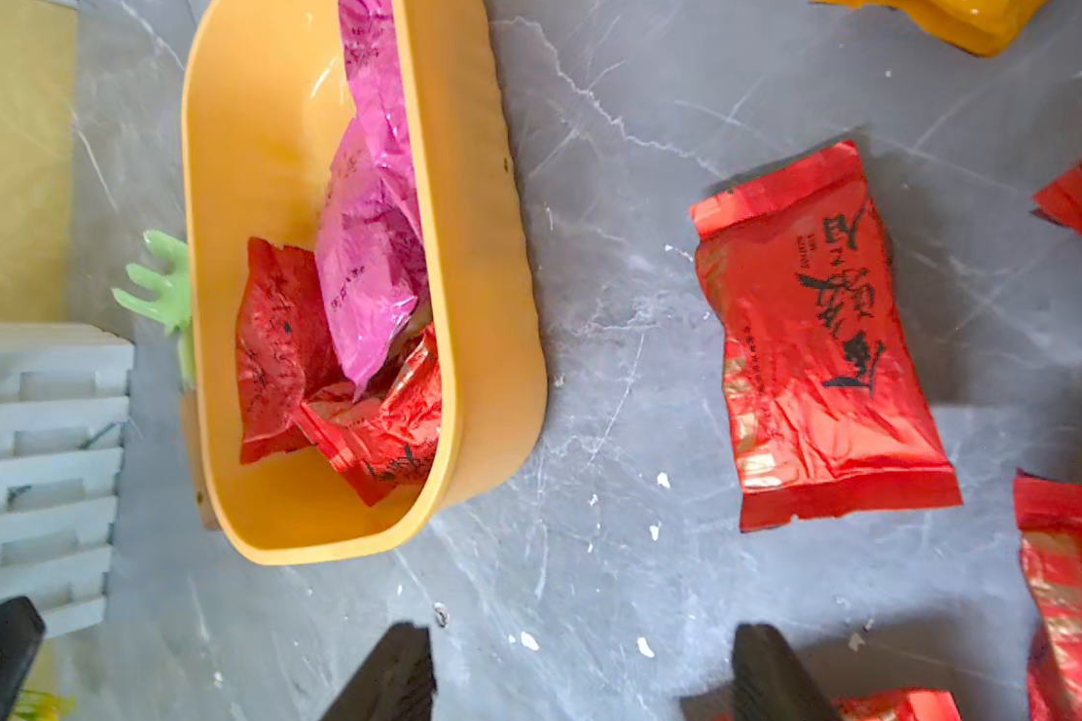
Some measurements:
**Set the gripper width for the red sachet located at column 838, row 449: how wide is it?
Options: 3.3 centimetres | 2.3 centimetres | 6.4 centimetres | 4.6 centimetres**
4.6 centimetres

**how long is the red sachet located at column 838, row 449
Options: 5.1 centimetres | 34.9 centimetres | 18.4 centimetres | 9.7 centimetres**
9.7 centimetres

**Say the depth of the red sachet located at column 838, row 449.
Options: 17.1 centimetres | 25.9 centimetres | 59.0 centimetres | 39.1 centimetres**
17.1 centimetres

